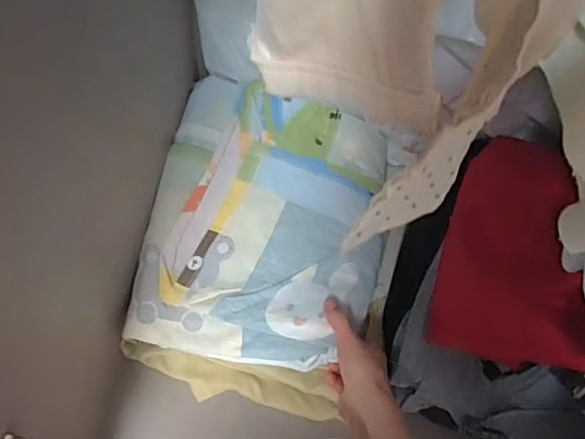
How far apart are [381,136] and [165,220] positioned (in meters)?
0.29

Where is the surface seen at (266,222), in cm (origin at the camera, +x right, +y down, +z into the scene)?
(-3.1, 0.3, 62.9)

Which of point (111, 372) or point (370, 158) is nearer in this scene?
point (111, 372)

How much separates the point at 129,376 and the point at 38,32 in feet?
1.27

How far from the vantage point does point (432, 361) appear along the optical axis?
0.57 m

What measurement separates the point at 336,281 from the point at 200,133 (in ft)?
0.79

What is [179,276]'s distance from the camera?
58.9 cm

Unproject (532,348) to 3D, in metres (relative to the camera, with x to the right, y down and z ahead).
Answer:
(0.219, 0.118, 0.494)

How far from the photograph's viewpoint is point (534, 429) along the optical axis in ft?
1.88

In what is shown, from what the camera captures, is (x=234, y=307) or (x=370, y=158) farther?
(x=370, y=158)

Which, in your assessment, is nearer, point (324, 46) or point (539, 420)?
point (324, 46)

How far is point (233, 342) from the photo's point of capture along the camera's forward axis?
1.882 feet

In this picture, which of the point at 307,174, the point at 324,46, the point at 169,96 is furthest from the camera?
the point at 307,174

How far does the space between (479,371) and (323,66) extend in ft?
1.63

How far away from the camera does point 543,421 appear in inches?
22.13

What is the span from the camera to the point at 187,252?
602 mm

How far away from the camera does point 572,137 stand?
7.63 inches

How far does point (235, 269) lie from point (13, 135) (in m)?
0.26

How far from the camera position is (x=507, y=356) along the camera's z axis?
516mm

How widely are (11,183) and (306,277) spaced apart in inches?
12.37

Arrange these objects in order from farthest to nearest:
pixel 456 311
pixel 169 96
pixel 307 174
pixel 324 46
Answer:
pixel 307 174 → pixel 169 96 → pixel 456 311 → pixel 324 46

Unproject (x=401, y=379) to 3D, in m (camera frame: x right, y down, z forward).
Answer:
(0.117, 0.172, 0.575)

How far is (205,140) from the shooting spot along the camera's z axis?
0.65 meters
